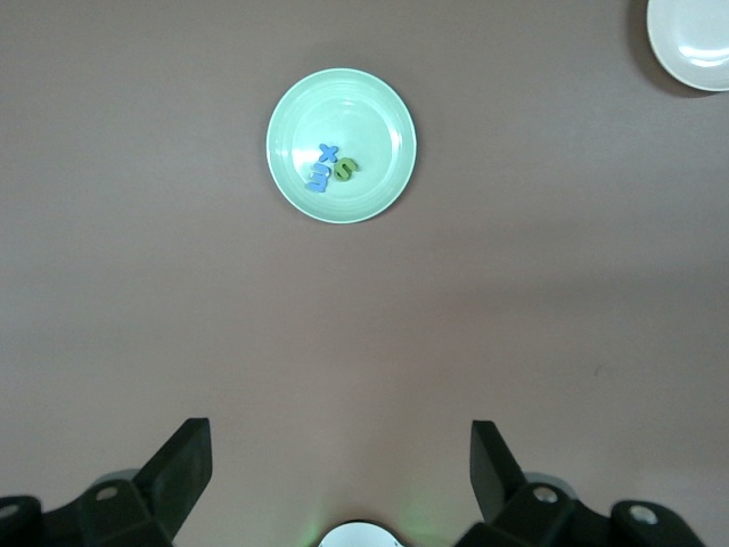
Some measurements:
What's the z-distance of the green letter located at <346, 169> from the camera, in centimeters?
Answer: Somewhere near 60 cm.
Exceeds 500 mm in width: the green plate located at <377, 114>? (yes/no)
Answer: No
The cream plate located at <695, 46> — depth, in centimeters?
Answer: Maybe 56 cm.
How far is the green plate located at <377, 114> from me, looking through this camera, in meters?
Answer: It's 0.59 m away.
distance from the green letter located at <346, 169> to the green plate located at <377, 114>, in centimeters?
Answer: Approximately 8 cm.
